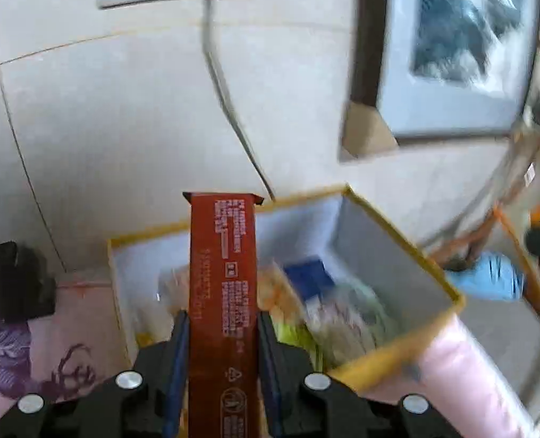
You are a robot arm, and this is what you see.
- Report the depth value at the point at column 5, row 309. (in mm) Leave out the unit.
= 327
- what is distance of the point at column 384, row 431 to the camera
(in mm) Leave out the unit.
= 64
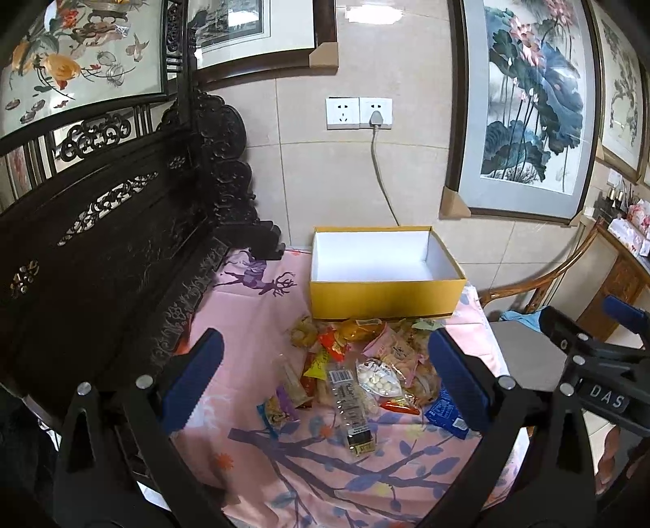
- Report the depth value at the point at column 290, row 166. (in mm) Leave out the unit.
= 668
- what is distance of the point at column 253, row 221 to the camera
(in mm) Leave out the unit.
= 687
